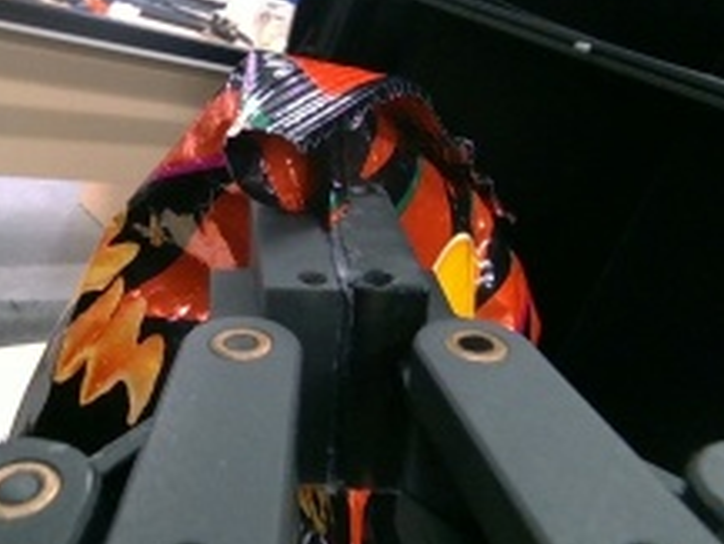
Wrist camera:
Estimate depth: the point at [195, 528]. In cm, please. around 5 cm
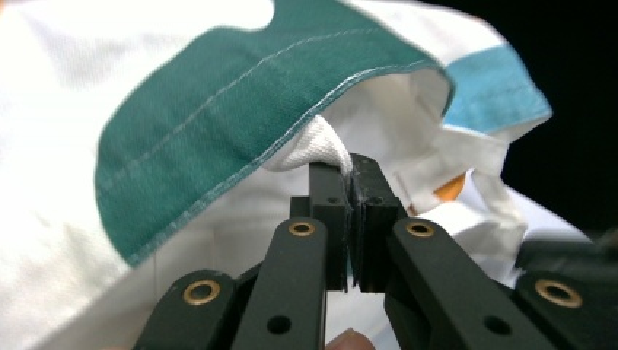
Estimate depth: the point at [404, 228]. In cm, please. around 7 cm
